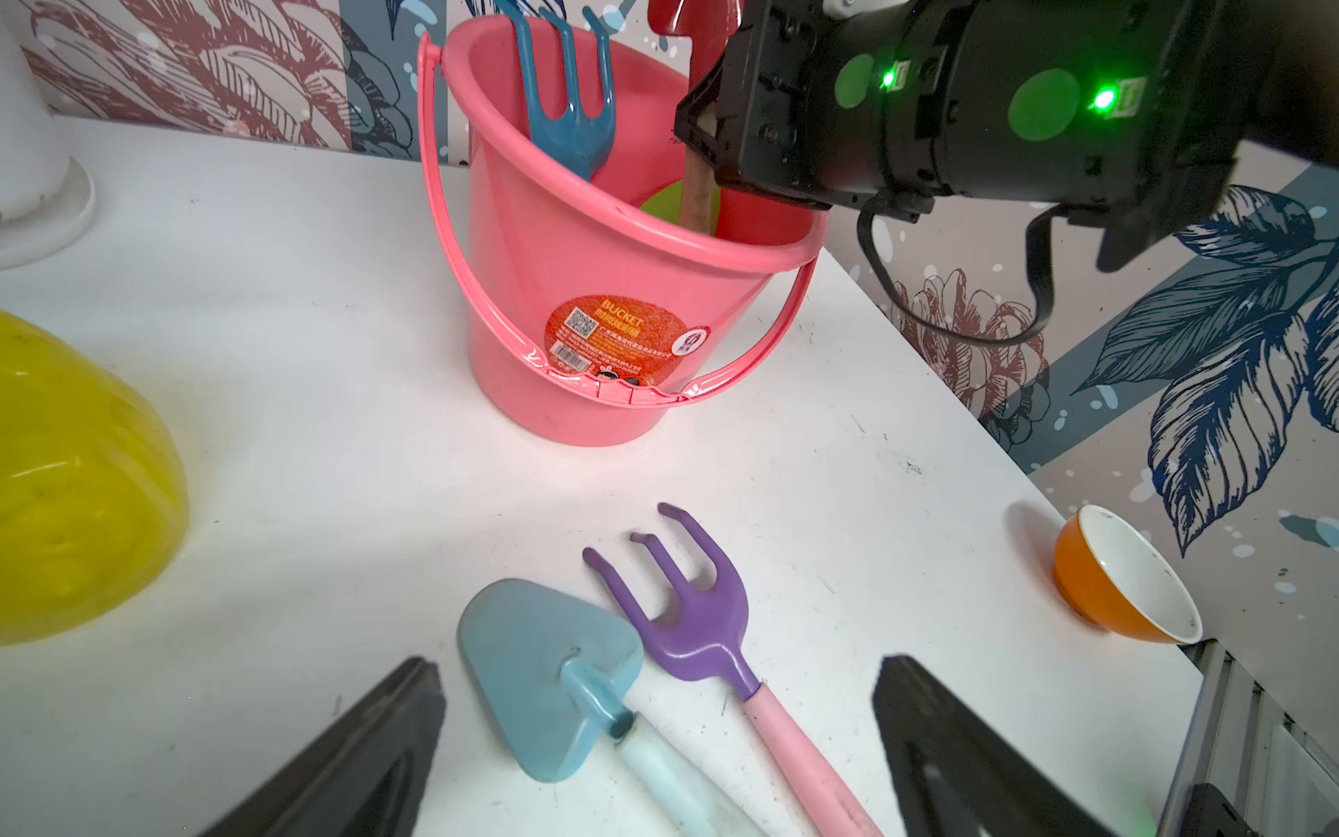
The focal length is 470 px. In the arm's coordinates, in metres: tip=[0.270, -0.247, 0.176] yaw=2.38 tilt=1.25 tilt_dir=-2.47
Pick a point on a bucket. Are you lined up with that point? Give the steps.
Bucket: at (607, 298)
Spot straight below the gripper: (515, 786)
Offset right in the image ≈ -0.014 m (measured in the arm's xy plane; from this camera angle, the point appears right of the landing spot)
Offset up in the image ≈ 0.152 m
Image right, in the arm's axes = (cos(yaw), sin(yaw)) = (cos(2.38), sin(2.38)) = (-0.724, 0.690)
Image up, in the arm's axes = (-sin(yaw), cos(yaw)) = (-0.690, -0.724)
Move = offset right · image right + offset up · image up = -0.014 · (-0.724, 0.690) + 0.152 · (-0.690, -0.724) = (-0.095, -0.120) m
Goal = tip + move = (0.270, -0.247) + (-0.095, -0.120) = (0.175, -0.367) m
Distance to move = √((-0.095)² + (-0.120)²) = 0.153 m
Lined up (within 0.02 m)? 0.153 ≥ 0.02, so no
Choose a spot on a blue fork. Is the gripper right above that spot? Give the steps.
Blue fork: at (574, 137)
Spot straight below the gripper: (515, 786)
Offset right in the image ≈ -0.048 m (measured in the arm's xy plane; from this camera angle, the point appears right of the landing spot)
Offset up in the image ≈ 0.288 m
Image right, in the arm's axes = (cos(yaw), sin(yaw)) = (cos(2.38), sin(2.38)) = (-0.724, 0.690)
Image up, in the arm's axes = (-sin(yaw), cos(yaw)) = (-0.690, -0.724)
Move = offset right · image right + offset up · image up = -0.048 · (-0.724, 0.690) + 0.288 · (-0.690, -0.724) = (-0.164, -0.242) m
Goal = tip + move = (0.270, -0.247) + (-0.164, -0.242) = (0.106, -0.489) m
Distance to move = √((-0.164)² + (-0.242)²) = 0.292 m
Lined up (within 0.02 m)? 0.292 ≥ 0.02, so no
